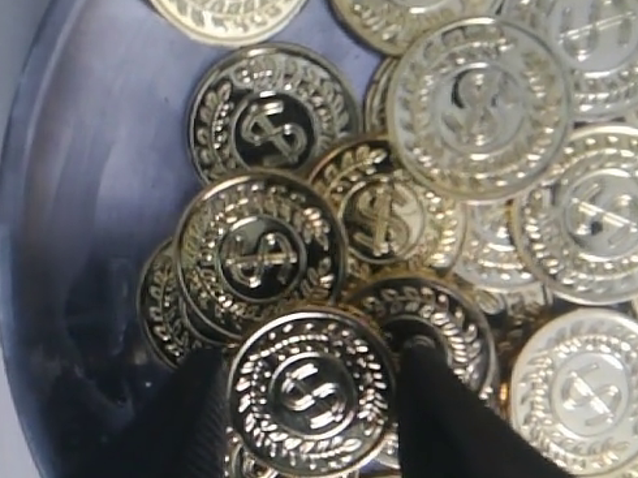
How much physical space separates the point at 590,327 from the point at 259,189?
0.228 ft

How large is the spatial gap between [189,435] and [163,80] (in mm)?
65

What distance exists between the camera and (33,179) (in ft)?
0.378

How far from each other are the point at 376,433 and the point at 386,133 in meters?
0.055

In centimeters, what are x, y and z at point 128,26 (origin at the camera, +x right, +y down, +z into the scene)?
(-3.4, -3.8, 11.4)

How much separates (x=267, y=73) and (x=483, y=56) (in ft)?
0.130

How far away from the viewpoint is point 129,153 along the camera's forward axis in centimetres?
12.1

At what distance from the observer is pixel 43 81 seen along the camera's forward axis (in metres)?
0.111

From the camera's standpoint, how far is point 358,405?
0.390ft

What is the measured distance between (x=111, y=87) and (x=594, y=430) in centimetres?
11.4

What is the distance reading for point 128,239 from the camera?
12.4cm

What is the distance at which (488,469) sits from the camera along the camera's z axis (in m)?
0.079

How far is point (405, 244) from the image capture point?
12.4cm

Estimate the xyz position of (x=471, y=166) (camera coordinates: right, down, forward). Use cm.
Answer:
(2.8, -1.3, 11.9)

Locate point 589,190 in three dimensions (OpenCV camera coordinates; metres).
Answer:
(0.050, -0.009, 0.122)

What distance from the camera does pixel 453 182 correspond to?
0.393 feet

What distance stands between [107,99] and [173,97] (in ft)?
0.039

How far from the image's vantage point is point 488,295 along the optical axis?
12.8 cm
